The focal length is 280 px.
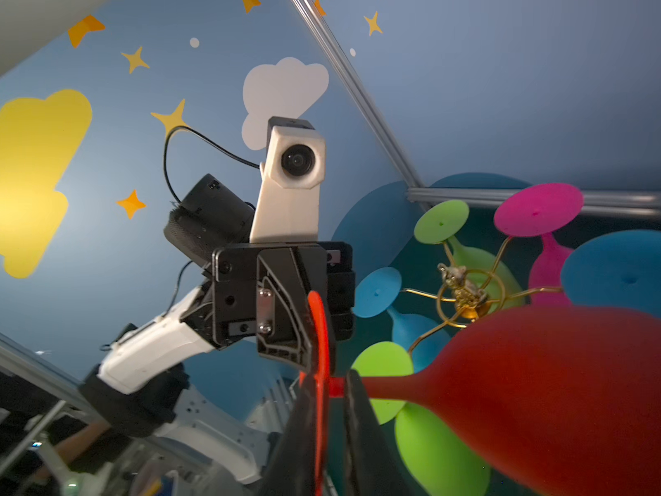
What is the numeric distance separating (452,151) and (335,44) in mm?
427

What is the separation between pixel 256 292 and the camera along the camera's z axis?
0.607 ft

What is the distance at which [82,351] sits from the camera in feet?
2.218

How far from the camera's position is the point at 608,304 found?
0.663ft

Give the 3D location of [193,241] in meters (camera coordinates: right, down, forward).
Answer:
(-0.124, -0.006, 0.251)

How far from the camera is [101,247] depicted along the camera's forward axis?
0.647 meters

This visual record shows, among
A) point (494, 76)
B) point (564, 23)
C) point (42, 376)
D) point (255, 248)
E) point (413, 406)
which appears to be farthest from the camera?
point (42, 376)

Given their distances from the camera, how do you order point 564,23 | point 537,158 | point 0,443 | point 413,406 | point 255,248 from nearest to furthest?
1. point 255,248
2. point 413,406
3. point 564,23
4. point 537,158
5. point 0,443

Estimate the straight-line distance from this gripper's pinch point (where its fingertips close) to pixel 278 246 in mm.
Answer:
102

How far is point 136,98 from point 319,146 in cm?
68.2

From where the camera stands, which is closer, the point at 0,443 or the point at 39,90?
the point at 39,90

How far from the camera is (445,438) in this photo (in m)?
0.295

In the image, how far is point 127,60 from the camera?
594mm

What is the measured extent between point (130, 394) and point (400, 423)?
37.7cm

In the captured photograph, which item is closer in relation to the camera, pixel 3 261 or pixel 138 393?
pixel 138 393

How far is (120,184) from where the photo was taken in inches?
25.06

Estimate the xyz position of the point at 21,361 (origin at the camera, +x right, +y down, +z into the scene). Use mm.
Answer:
(-667, 227, 610)

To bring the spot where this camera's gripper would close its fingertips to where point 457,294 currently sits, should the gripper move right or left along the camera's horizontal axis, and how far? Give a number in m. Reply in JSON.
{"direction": "right", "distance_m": 0.129}

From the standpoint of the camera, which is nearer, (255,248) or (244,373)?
(255,248)

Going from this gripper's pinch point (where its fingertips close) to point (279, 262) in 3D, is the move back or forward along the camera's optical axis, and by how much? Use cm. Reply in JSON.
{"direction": "forward", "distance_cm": 7.9}

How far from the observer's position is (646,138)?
426 mm

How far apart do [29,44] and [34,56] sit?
0.020 m

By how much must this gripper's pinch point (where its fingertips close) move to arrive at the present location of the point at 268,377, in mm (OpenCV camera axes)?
(-190, 331, 797)

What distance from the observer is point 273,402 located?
850mm

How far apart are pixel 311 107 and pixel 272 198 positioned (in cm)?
69.4

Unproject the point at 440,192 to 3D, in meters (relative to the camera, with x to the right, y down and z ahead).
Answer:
(0.331, -0.160, 0.841)

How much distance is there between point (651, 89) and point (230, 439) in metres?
0.819
